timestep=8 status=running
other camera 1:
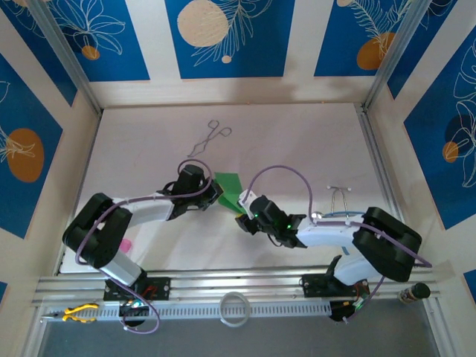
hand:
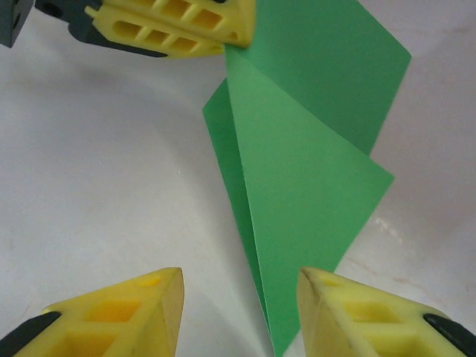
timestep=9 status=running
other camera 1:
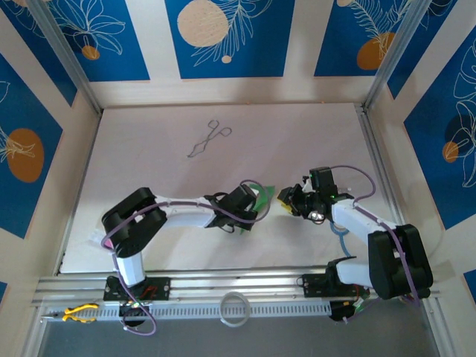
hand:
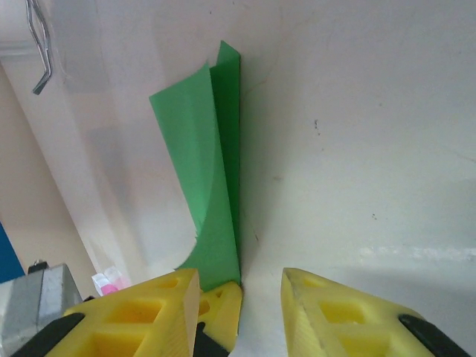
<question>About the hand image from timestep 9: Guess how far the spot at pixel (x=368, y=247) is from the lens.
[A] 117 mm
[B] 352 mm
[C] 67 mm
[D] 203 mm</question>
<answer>[A]</answer>
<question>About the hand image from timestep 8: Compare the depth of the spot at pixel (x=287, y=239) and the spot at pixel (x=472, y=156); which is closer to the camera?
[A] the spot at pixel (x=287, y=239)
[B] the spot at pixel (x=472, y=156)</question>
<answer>[A]</answer>
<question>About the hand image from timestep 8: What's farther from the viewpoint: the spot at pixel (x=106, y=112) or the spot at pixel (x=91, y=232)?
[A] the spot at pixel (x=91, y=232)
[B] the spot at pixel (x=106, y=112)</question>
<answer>[B]</answer>
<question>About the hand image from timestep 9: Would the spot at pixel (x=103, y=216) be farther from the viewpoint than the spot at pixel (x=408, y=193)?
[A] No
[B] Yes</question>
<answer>[B]</answer>
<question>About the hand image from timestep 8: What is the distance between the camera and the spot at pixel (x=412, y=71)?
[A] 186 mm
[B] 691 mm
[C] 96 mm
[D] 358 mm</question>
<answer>[A]</answer>
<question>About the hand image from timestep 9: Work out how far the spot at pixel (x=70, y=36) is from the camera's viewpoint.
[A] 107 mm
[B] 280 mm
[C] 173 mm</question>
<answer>[B]</answer>
